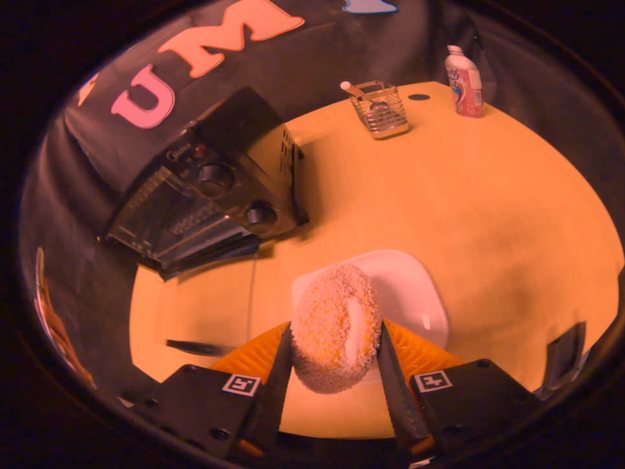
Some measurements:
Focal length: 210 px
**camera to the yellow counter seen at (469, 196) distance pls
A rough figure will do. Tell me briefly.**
8 in from the camera.

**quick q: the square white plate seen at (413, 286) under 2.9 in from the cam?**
no

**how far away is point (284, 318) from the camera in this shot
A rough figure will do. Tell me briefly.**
That's 9 in.

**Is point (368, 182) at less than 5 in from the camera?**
no

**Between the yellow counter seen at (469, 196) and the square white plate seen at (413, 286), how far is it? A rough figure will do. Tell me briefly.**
Roughly 6 in.

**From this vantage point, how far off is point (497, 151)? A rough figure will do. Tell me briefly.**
8 in or so.

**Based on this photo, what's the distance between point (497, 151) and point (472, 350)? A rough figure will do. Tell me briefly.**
The distance is about 13 in.

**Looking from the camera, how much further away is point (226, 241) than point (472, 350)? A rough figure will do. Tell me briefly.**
About 7 in.

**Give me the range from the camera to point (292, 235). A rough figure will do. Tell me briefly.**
Estimated at 12 in.

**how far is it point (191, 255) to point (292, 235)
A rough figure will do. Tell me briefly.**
About 7 in apart.

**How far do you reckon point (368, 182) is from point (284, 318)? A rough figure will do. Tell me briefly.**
approx 9 in

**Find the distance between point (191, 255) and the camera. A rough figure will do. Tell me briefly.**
The camera is 12 in from point (191, 255).

